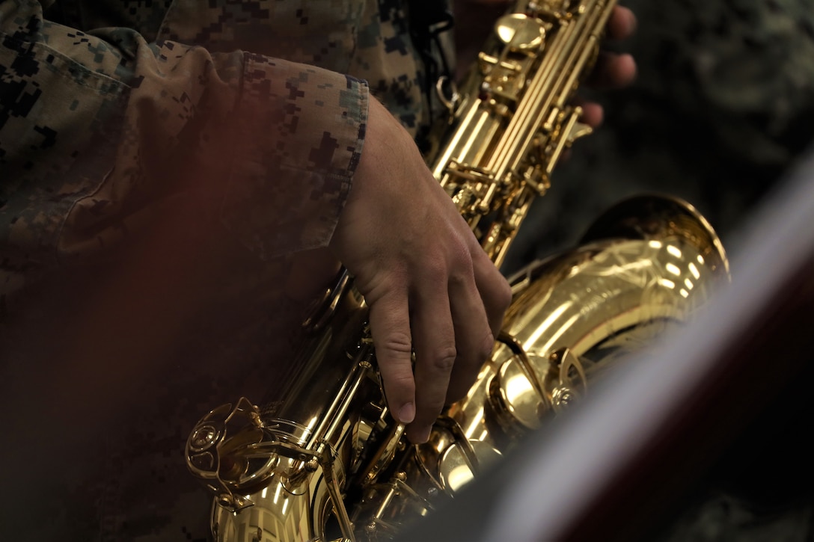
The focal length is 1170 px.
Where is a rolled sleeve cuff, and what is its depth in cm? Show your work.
Position in the image: (292, 154)
Endpoints: (271, 256), (310, 66)
Apparent size = √((310 − 271)² + (256 − 66)²) = 194 px
True size ≈ 10.5 cm
Distance from the camera = focal length × true size ÷ apparent size = 1170 × 10.5 ÷ 194 = 63.3 cm
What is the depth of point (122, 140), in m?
0.603
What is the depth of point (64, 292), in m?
0.676
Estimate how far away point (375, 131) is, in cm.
64.7
